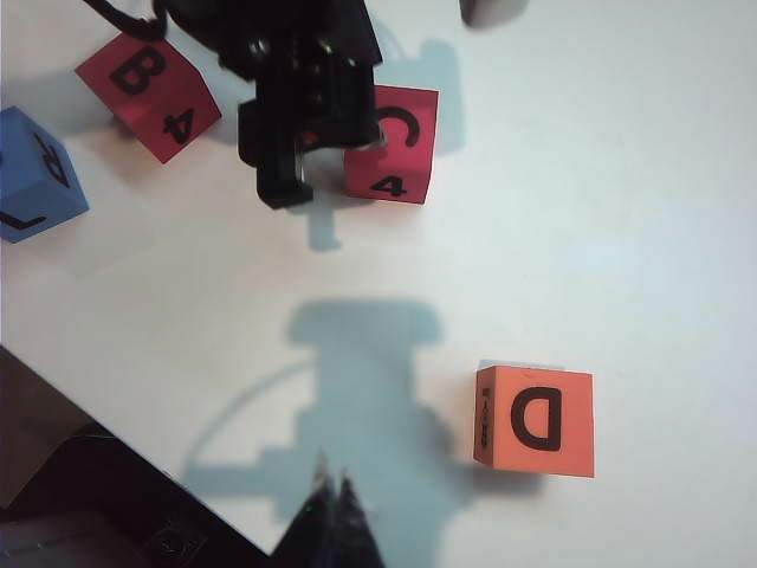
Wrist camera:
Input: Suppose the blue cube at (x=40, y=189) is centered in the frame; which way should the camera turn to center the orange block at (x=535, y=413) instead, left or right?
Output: right
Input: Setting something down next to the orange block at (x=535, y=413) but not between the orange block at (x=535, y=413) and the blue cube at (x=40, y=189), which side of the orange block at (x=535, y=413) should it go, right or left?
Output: right
